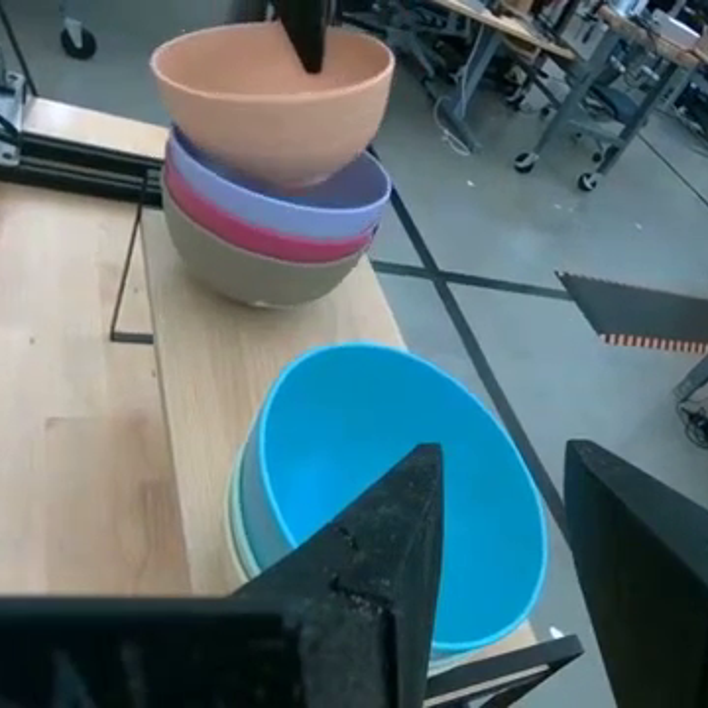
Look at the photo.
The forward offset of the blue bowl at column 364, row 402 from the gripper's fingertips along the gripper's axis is 20.6 cm.
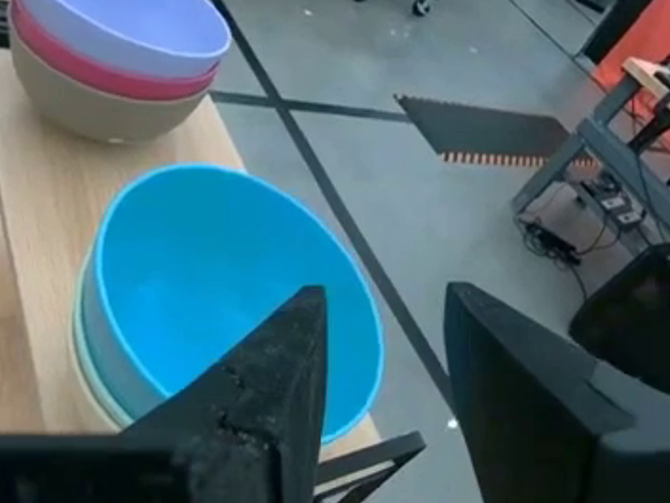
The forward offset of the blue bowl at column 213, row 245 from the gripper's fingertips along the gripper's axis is 21.1 cm.
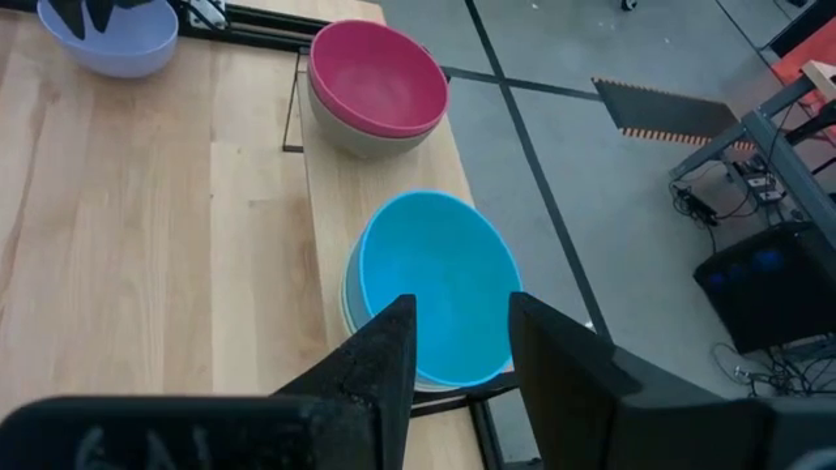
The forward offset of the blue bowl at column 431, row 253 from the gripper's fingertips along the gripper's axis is 25.0 cm.
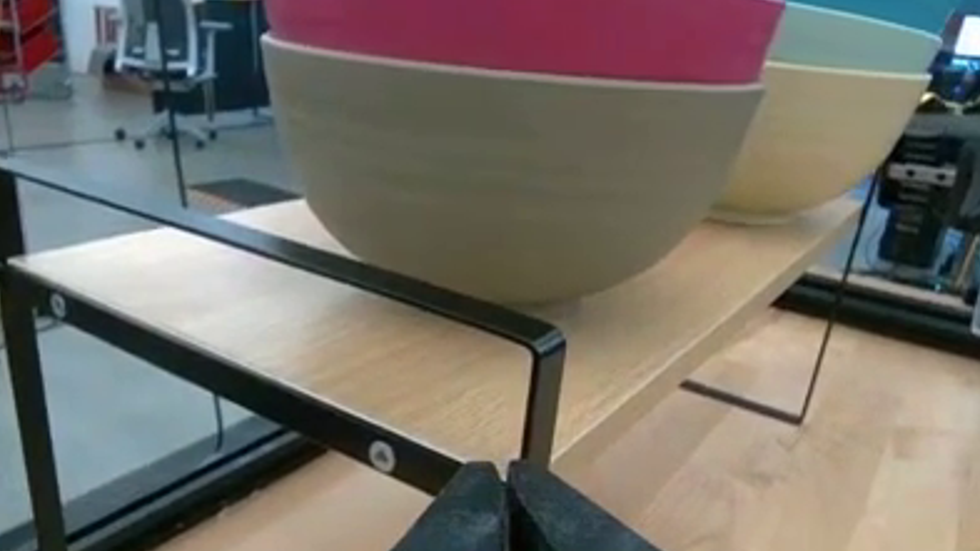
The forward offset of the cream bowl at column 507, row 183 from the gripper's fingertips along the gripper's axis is 10.7 cm.
